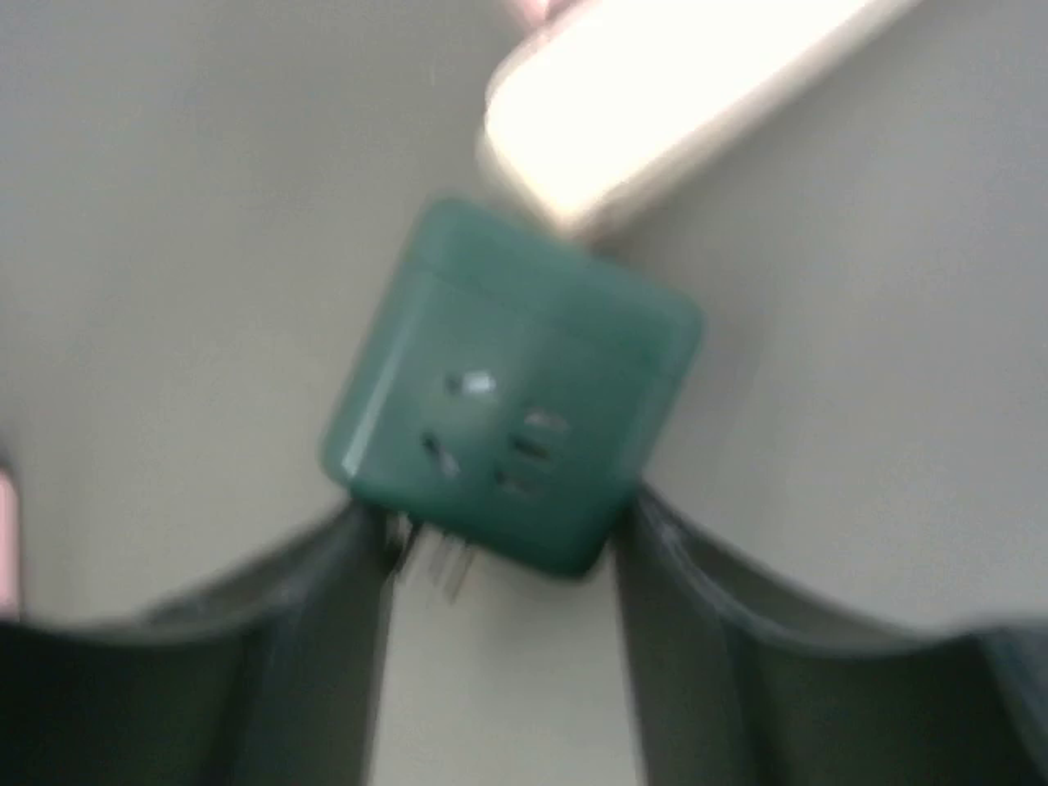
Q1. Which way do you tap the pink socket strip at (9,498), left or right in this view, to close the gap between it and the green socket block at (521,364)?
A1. right

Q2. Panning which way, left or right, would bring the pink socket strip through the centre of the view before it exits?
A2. left

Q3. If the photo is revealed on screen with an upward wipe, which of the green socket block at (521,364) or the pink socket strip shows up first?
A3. the pink socket strip

